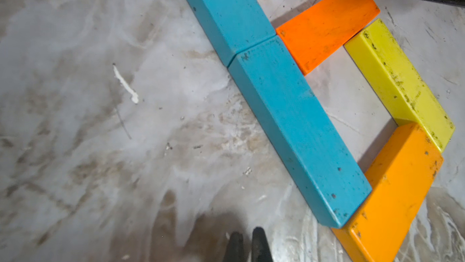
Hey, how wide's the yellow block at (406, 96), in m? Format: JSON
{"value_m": 0.029}
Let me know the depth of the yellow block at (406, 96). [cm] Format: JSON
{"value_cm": 14.1}
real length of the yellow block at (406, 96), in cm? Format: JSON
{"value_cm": 8.7}
